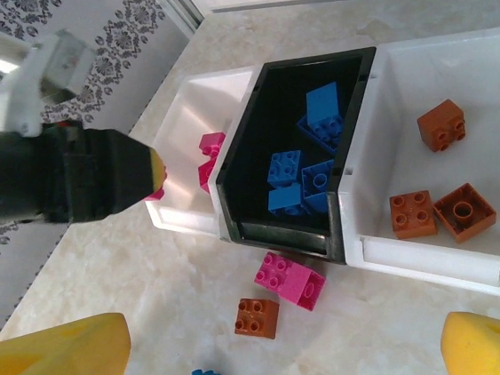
Operator: To keep a napkin apart from the orange brick at (411, 208), which side of the photo, right or left, should it be placed on?
1: right
2: left
Robot: 2
Operator: Would a leftward sideways sweep of the gripper, in the camera's view, be the direction that could clip the orange brick at (411, 208)?
1: yes
2: no
Robot: 2
Operator: Sorting by position in the frame with the lowest in the image listed first, which of the brown lego at (442, 125) or the orange brick at (411, 208) comes first?
1: the brown lego
2: the orange brick
Robot: 2
Operator: To slide the blue brick at (285, 168) toward the brown lego at (442, 125), which way do I push it, left or right, from the camera's view?
1: left
2: right
Robot: 2
Operator: If I tell someone standing where the camera is to look left of the blue brick at (285, 168) to find the brown lego at (442, 125), is that correct advice?
1: no
2: yes
Robot: 1
